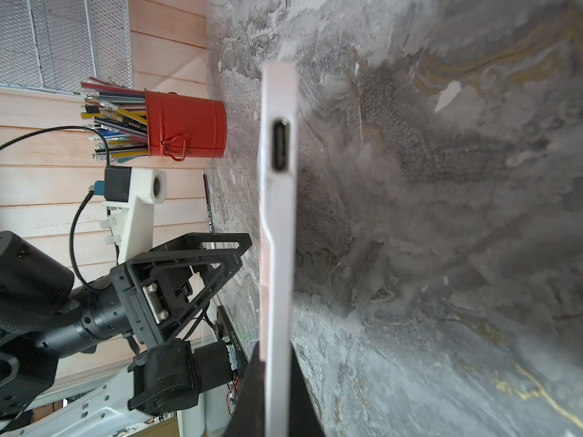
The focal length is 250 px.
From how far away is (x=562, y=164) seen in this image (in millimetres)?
84

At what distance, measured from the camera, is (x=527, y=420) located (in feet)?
0.320

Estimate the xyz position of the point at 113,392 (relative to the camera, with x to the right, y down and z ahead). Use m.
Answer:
(-0.237, 0.216, 0.312)

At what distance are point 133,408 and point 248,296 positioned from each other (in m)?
0.189

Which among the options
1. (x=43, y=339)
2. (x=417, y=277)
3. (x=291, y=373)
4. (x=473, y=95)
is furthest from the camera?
(x=43, y=339)

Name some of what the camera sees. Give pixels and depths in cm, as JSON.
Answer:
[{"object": "red pencil cup", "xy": [186, 131], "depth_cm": 34.9}]

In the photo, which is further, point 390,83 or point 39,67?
point 39,67

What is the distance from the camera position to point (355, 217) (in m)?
0.162

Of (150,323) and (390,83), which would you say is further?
(150,323)

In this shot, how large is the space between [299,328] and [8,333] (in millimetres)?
230

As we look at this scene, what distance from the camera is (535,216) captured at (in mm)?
91

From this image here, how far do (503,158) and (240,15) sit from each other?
0.327 m

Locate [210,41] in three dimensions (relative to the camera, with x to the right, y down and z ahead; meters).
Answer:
(-0.139, -0.283, 0.407)

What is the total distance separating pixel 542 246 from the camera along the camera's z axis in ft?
0.295

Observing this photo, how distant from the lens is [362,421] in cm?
17.1

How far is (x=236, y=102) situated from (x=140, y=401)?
38.6 cm

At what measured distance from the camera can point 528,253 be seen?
0.093 metres

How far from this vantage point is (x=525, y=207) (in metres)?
0.093
